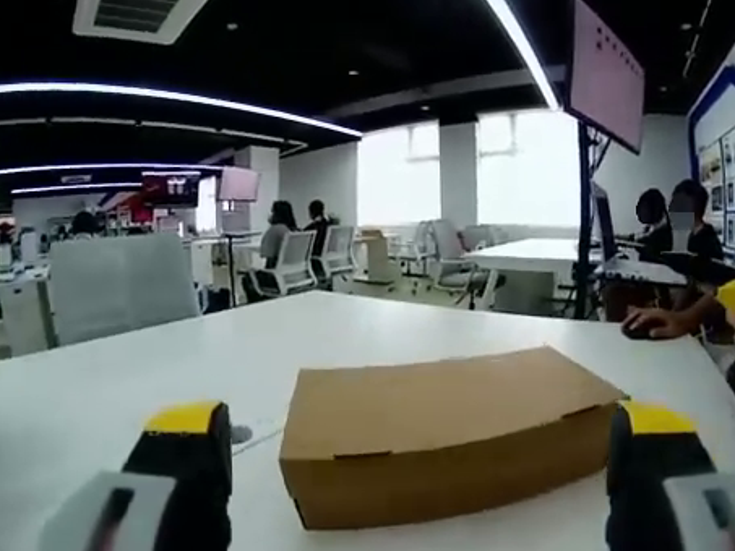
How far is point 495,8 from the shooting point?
1.777 metres

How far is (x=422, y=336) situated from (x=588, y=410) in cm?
49.7

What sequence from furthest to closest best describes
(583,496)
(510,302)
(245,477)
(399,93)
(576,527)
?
(399,93)
(510,302)
(245,477)
(583,496)
(576,527)

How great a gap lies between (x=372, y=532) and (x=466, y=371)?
0.617 feet

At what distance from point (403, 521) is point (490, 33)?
364.3cm

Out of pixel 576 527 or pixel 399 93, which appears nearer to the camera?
pixel 576 527

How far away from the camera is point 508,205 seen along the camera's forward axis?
14.796ft

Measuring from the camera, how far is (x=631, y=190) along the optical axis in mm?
3421

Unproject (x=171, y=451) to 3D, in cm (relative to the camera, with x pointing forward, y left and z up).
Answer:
(7.3, 5.5, -4.8)

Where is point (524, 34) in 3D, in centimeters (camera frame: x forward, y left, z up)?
(208.4, -123.9, 200.6)

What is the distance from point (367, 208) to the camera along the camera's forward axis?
5663 mm

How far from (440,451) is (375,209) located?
18.105 ft

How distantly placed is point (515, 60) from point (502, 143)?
1.489 m

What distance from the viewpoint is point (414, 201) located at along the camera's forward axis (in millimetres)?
5253

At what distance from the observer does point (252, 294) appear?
329.8 centimetres

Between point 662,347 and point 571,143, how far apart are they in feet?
14.809

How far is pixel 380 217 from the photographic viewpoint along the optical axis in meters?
5.566

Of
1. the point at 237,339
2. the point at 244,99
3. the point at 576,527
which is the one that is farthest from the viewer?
the point at 244,99

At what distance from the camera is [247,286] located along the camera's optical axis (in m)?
3.296

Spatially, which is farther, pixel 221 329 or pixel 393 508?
pixel 221 329

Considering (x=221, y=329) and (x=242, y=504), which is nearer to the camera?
(x=242, y=504)

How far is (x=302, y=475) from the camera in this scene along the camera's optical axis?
0.213 metres

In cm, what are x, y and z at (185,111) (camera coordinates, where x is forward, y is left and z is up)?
(386.7, 261.4, 221.0)
